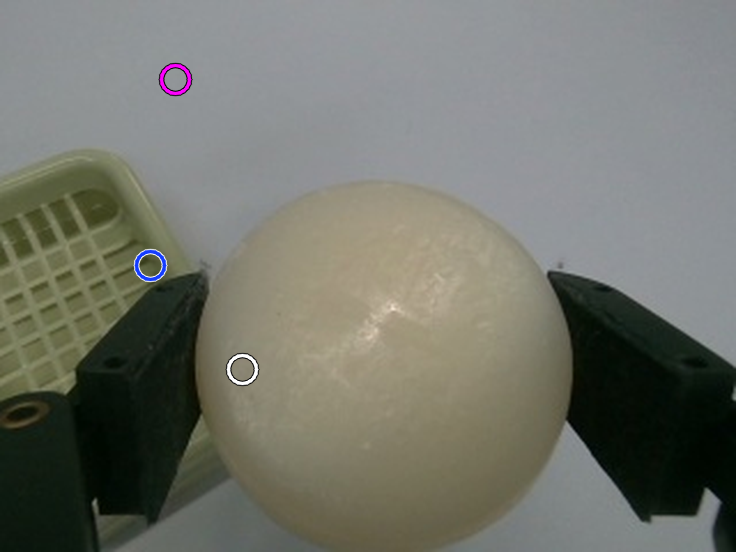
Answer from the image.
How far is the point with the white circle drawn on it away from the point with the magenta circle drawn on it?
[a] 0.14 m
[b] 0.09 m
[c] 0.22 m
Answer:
c
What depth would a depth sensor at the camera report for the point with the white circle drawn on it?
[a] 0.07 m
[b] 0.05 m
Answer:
a
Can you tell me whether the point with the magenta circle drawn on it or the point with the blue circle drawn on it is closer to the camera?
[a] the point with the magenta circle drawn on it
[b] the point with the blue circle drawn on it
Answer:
b
